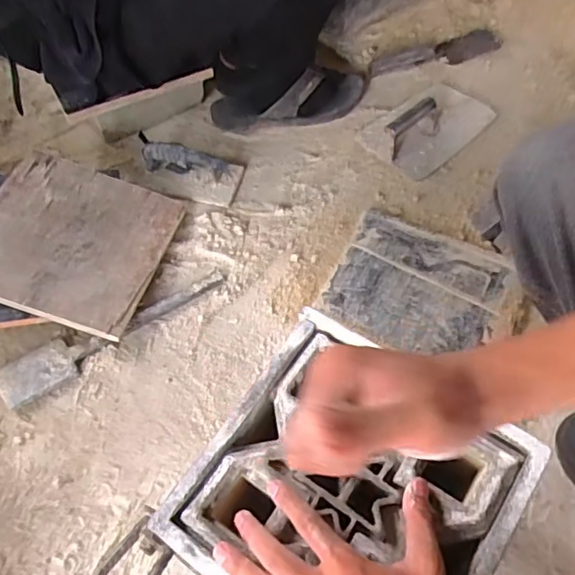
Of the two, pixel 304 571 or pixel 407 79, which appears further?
pixel 407 79

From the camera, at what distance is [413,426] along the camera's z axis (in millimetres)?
234

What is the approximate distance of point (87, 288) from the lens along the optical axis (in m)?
0.757

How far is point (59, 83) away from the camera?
2.746 feet

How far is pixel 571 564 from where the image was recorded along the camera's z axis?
601 mm

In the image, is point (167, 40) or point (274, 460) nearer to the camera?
point (274, 460)

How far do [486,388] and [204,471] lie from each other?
0.261 metres

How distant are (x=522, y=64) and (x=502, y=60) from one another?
0.122 feet

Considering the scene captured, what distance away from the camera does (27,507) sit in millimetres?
661

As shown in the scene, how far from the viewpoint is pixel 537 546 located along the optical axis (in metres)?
0.617

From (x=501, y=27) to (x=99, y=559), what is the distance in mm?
1136

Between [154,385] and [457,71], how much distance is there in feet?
2.563

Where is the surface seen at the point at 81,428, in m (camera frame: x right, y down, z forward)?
(-0.259, 0.176, 0.706)

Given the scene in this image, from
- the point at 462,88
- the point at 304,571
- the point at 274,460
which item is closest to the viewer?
the point at 304,571

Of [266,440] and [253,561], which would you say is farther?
[266,440]

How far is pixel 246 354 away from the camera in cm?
76.6

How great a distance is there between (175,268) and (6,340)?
248 mm

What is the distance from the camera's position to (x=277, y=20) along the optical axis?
27.88 inches

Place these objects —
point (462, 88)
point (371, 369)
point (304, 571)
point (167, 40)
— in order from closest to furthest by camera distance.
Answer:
point (371, 369) < point (304, 571) < point (167, 40) < point (462, 88)

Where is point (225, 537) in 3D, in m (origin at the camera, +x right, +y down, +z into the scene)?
(-0.047, 0.190, 0.429)

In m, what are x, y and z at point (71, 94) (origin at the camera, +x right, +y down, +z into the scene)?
(-0.326, -0.291, 0.849)

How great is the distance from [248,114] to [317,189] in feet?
0.652

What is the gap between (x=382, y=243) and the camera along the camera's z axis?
82.7 cm
